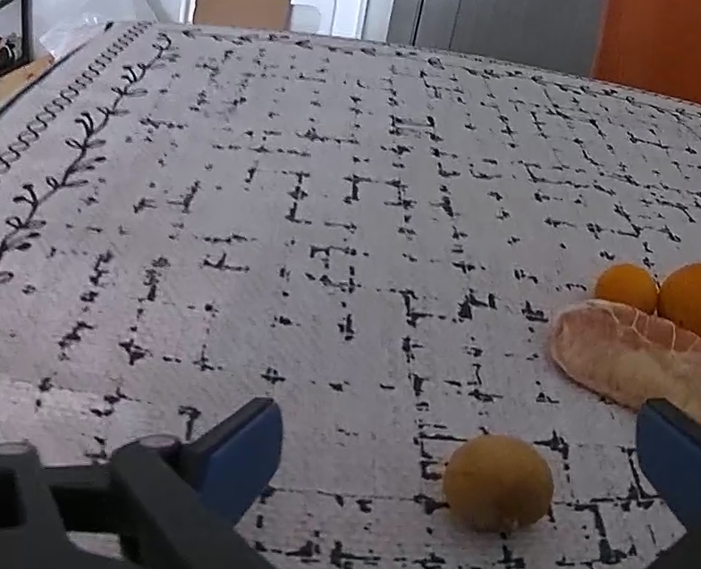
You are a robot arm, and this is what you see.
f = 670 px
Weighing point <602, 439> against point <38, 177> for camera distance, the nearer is point <602, 439>.
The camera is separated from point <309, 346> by 8.4 in.
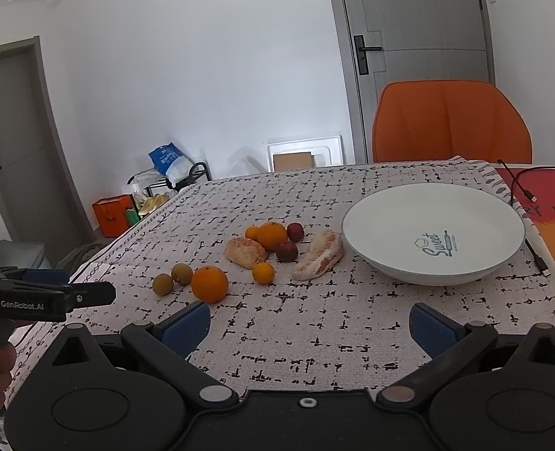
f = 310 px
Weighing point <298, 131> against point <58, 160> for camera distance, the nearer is point <298, 131>.
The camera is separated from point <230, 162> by 82.2 in.
